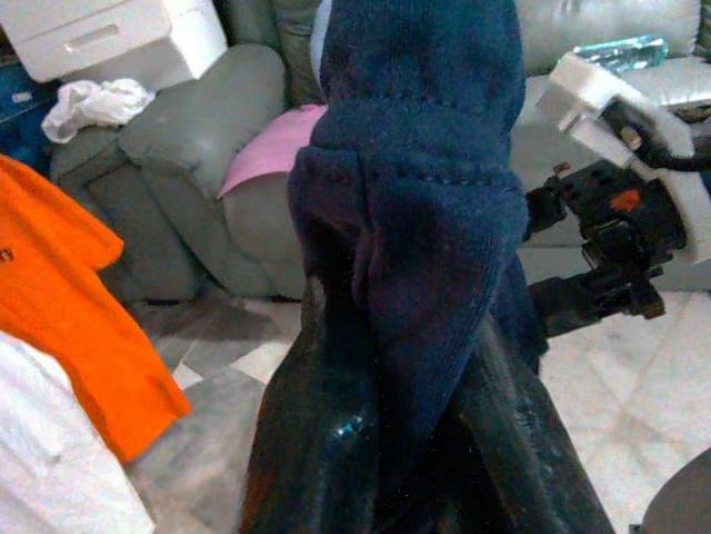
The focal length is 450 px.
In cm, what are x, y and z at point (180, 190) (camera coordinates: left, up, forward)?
(38.5, 16.5, 96.4)

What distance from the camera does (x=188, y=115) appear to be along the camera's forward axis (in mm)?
937

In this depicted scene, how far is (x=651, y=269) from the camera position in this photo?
207 mm

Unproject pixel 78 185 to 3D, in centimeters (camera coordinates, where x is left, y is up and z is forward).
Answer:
(62.3, 18.2, 98.8)

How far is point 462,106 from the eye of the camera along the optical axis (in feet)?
0.229

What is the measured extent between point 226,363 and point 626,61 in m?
1.213

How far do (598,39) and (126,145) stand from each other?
1100 millimetres

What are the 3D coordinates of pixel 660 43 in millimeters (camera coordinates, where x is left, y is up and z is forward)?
(-707, 526, 1050)

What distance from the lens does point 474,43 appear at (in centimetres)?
6.8

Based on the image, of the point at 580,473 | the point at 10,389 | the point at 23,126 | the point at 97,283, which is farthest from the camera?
the point at 23,126

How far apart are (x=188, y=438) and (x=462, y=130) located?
1.058 meters

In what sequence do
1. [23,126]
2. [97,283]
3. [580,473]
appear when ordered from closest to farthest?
[580,473] < [97,283] < [23,126]

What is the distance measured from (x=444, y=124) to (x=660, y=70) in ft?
4.018

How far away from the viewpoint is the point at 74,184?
0.983 m

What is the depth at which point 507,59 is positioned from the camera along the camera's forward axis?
2.81 inches

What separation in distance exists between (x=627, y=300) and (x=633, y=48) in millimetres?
1154

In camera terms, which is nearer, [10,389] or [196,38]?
[10,389]

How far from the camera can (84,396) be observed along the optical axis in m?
0.806

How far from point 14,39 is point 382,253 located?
1243mm

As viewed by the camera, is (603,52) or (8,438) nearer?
(8,438)

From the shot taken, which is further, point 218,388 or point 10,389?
point 218,388

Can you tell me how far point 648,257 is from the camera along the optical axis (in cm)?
19.9

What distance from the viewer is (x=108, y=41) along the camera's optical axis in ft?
3.078
